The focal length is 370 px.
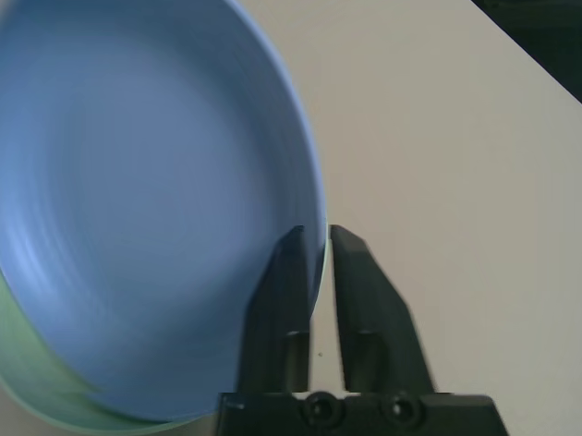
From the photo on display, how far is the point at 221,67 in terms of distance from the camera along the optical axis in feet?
0.51

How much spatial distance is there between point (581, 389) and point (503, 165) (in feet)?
0.44

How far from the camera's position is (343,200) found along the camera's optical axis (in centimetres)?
23.8

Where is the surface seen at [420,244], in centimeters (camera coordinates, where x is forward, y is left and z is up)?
(22.1, -7.9, -1.6)

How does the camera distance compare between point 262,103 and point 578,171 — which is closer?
point 262,103

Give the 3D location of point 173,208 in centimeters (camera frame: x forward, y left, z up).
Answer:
(16.5, 5.4, 0.4)

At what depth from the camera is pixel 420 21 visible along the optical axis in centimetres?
31.1

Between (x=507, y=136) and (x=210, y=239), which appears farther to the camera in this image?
(x=507, y=136)

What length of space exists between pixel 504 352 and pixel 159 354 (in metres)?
0.18

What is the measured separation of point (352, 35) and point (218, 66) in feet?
0.64

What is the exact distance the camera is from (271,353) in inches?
3.17

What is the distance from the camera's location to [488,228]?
223mm

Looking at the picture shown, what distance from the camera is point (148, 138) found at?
16.2 cm

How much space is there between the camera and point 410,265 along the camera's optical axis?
0.708 ft

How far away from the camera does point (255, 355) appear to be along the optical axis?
8.1 centimetres

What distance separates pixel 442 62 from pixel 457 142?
0.08 m

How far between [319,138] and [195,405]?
0.19 m

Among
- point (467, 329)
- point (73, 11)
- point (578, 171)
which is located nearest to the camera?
point (73, 11)

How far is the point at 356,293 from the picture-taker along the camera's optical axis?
9.2 centimetres

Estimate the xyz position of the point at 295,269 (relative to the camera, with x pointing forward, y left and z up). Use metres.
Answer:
(0.102, -0.001, -0.014)

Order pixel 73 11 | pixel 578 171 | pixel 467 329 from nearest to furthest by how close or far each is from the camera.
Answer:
pixel 73 11, pixel 467 329, pixel 578 171

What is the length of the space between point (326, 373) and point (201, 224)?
4.08 inches

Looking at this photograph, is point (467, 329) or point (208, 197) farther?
point (467, 329)
